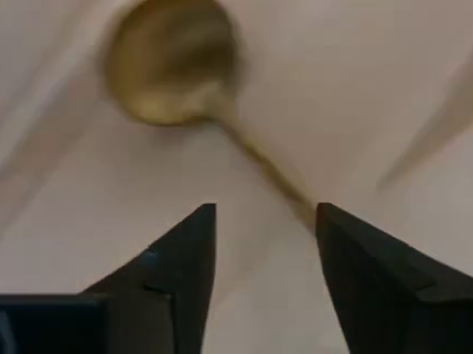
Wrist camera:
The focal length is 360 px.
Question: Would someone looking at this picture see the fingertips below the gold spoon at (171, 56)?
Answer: yes

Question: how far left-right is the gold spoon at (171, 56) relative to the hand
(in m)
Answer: left 0.029

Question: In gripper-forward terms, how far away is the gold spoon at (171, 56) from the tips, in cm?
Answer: 1.0

